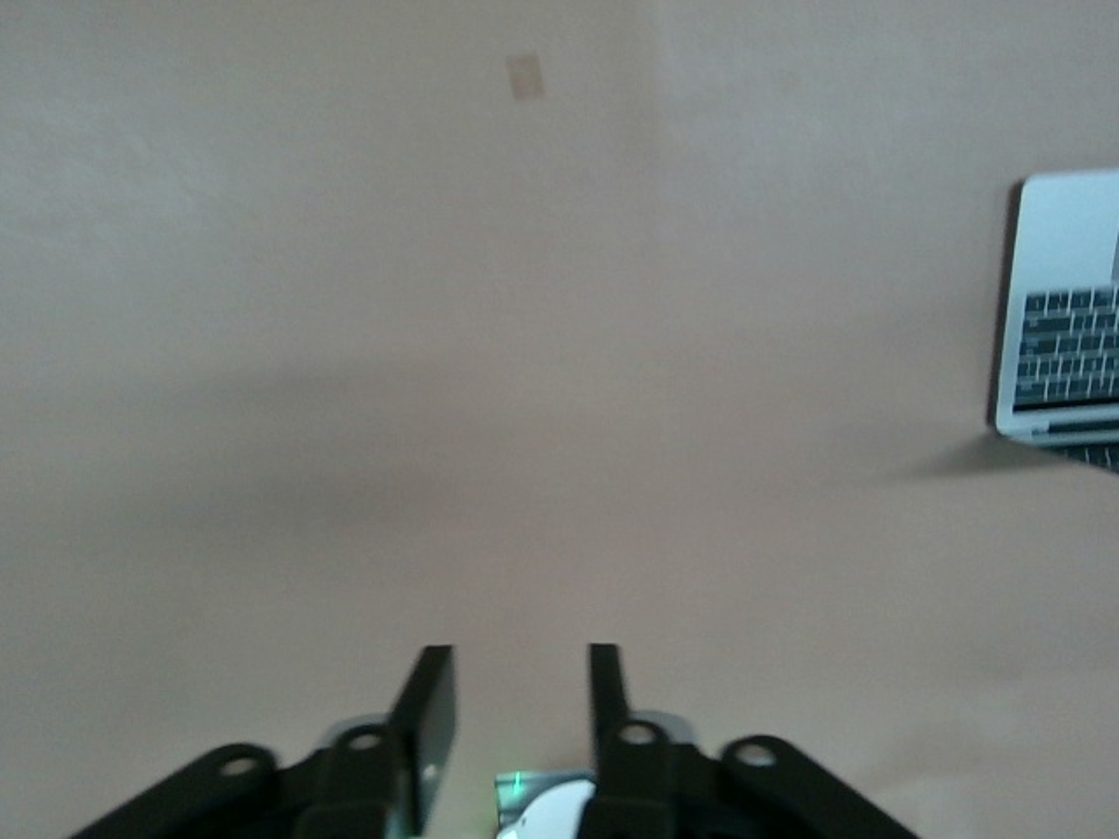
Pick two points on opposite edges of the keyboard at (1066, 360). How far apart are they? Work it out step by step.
Real span ≈ 9.9 cm
Edges: (1066, 291), (1066, 406)
Apparent span = 406 - 291 = 115 px
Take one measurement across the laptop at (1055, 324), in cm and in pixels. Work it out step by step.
Real span ≈ 23.3 cm
Edges: (1055, 173), (1055, 451)
Apparent span = 451 - 173 = 278 px
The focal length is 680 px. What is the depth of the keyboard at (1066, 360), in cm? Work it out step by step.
Depth = focal length · real span / apparent span = 680 · 9.9 / 115 = 58.5 cm
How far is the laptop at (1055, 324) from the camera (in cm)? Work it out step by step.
Depth = focal length · real span / apparent span = 680 · 23.3 / 278 = 57.0 cm
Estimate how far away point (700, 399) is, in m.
0.570
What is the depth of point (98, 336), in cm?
53.9
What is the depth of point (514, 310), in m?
0.544
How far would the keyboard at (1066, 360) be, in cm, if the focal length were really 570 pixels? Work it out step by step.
Depth = focal length · real span / apparent span = 570 · 9.9 / 115 = 49.1 cm
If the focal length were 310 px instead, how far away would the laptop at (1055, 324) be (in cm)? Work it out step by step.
Depth = focal length · real span / apparent span = 310 · 23.3 / 278 = 26.0 cm
